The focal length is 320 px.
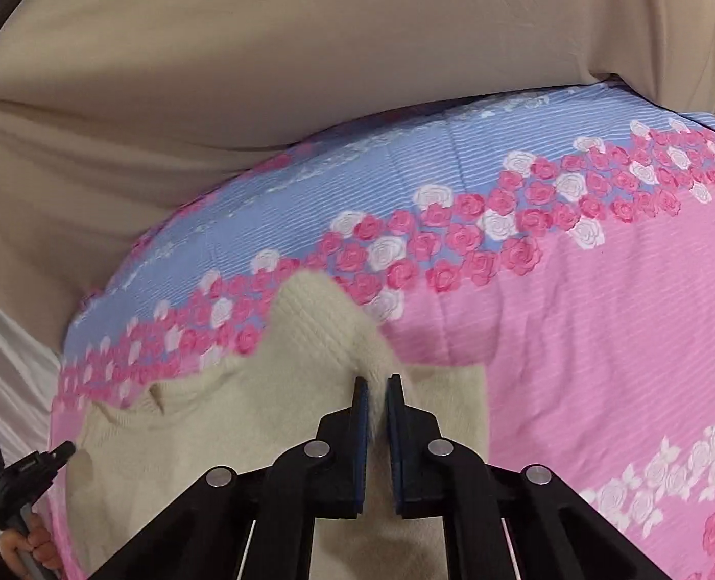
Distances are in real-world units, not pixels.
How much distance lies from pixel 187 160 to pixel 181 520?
0.542 meters

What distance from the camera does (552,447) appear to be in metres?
0.160

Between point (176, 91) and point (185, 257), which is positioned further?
point (185, 257)

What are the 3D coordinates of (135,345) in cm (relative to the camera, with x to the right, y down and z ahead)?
(-34.5, 7.8, 39.3)

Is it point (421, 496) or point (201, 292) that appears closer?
point (421, 496)

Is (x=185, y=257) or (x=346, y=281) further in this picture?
(x=185, y=257)

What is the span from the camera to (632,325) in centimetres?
17.2

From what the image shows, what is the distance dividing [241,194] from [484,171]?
369mm

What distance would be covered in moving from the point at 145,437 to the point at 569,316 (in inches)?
17.59

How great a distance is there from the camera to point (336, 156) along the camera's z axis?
16.28 inches

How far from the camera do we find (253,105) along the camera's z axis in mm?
360

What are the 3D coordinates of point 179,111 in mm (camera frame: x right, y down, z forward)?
(-259, -259, 347)

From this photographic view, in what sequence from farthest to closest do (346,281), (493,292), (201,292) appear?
(201,292)
(346,281)
(493,292)

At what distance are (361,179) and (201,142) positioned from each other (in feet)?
0.959

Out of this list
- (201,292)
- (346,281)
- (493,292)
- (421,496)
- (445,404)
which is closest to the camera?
(421,496)

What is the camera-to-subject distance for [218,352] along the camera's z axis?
31.5cm

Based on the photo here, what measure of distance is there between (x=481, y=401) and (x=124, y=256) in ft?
2.558

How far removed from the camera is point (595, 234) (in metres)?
0.219

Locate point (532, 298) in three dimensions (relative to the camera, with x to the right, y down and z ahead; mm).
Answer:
(136, 5, 219)

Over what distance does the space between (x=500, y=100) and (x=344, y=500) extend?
1.486 ft

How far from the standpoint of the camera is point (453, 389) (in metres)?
0.188

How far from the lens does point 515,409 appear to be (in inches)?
7.27

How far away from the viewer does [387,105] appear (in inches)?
14.45
